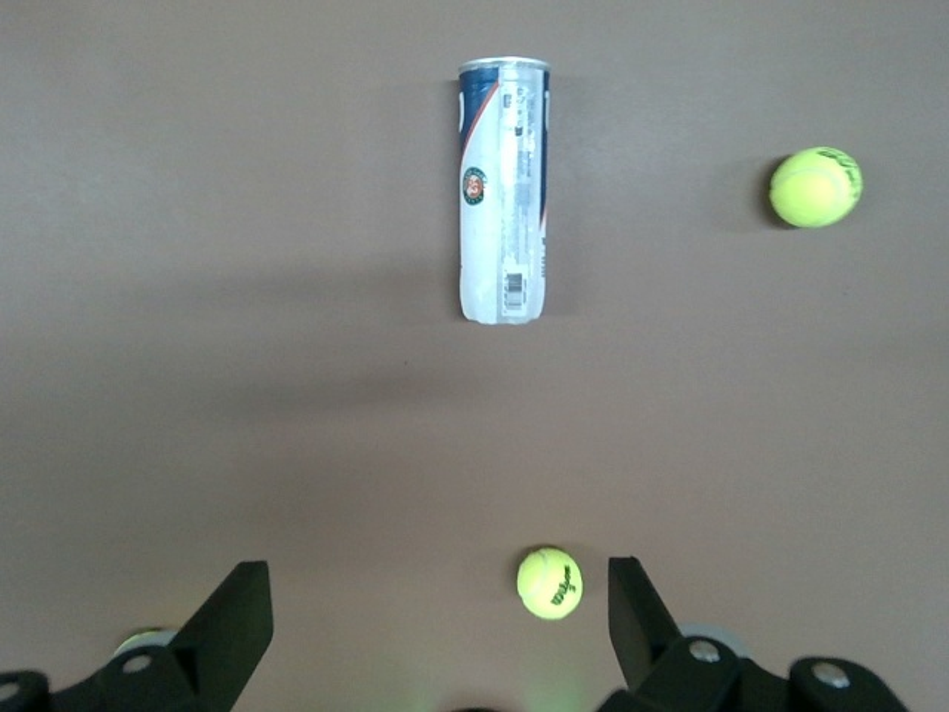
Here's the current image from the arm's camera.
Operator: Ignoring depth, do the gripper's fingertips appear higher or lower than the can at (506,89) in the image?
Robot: Lower.
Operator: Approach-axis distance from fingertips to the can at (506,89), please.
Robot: 30.0 cm.
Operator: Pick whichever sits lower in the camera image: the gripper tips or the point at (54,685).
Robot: The point at (54,685).
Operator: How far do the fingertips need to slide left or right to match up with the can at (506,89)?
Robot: Right: 3.5 cm.
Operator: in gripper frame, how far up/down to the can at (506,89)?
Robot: Up: 23.1 cm.
